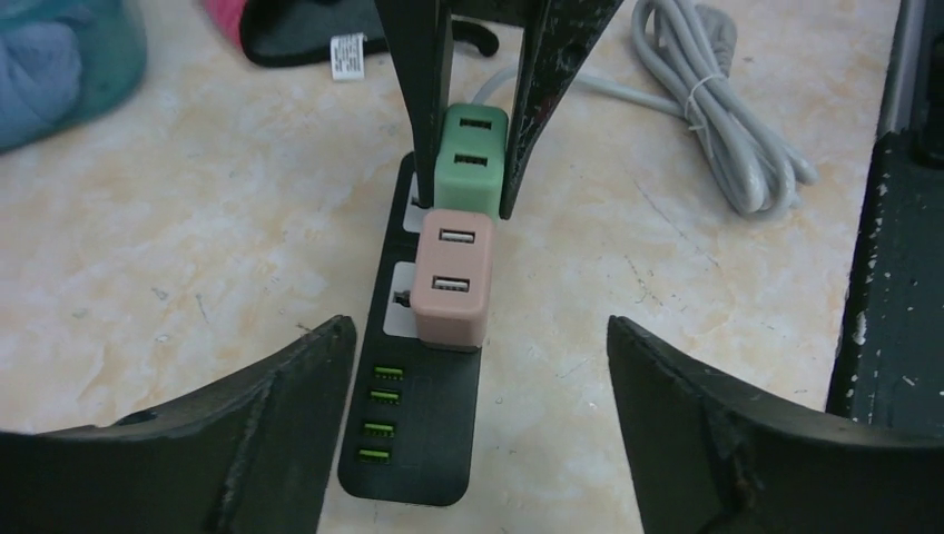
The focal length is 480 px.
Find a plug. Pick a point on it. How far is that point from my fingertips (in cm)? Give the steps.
Where the fingertips would meet: at (480, 329), depth ≈ 14.9 cm
Plug: at (450, 289), depth ≈ 15.7 cm
Forward = object depth − fingertip depth = 15.7 − 14.9 = 0.8 cm
Right of the fingertips ≈ -1.0 cm
Down from the fingertips ≈ -1.2 cm
Distance = √(forward² + right² + down²) = √(0.8² + (-1.0)² + (-1.2)²) = 1.8 cm
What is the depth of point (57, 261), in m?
0.250
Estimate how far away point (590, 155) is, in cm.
28.5
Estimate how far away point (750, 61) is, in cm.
32.3
